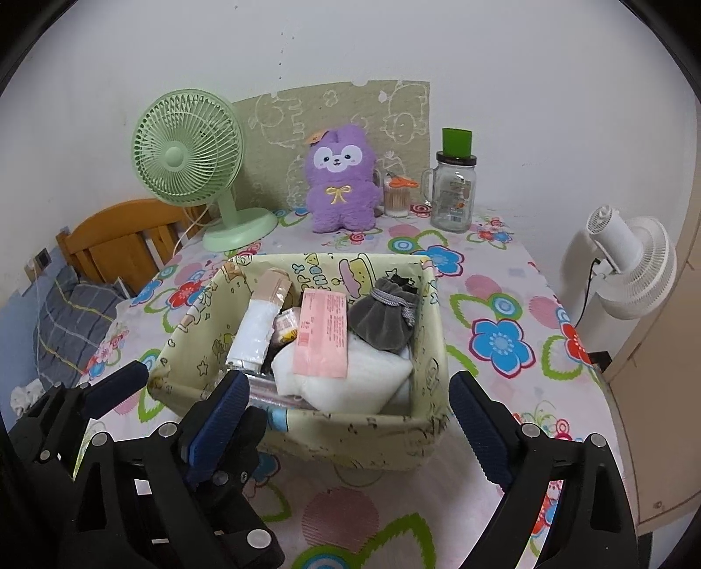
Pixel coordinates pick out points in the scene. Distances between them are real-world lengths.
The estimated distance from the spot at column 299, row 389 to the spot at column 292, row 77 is 0.572 m.
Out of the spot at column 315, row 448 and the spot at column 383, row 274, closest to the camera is the spot at column 315, row 448.
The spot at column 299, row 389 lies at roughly 0.184 m from the camera.
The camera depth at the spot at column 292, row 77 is 0.404 m.
